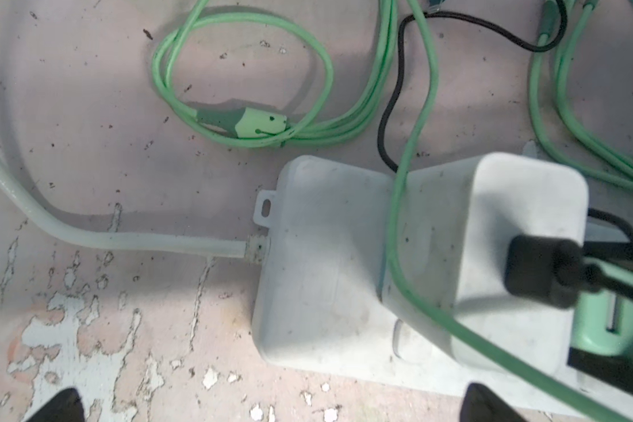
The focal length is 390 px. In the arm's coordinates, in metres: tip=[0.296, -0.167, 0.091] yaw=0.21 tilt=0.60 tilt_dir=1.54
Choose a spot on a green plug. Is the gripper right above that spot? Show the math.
Green plug: pixel (247, 122)
Spot straight below the gripper: (236, 321)
Gap right in the image ~ 0.004 m
Gap up in the image ~ 0.084 m
Image right, in the arm's axes = (cos(yaw), sin(yaw)) = (cos(0.21), sin(0.21)) = (0.978, 0.208)
Image up, in the arm's axes = (-sin(yaw), cos(yaw)) = (-0.208, 0.978)
Move = gap right * image right + gap up * image up = 0.004 * (0.978, 0.208) + 0.084 * (-0.208, 0.978) = (-0.014, 0.083) m
New position = tip + move = (0.296, -0.167) + (-0.014, 0.083) = (0.282, -0.084) m
Distance to move = sqrt((-0.014)**2 + 0.083**2) = 0.084 m
Lined up (within 0.02 m)? 0.084 >= 0.02, so no
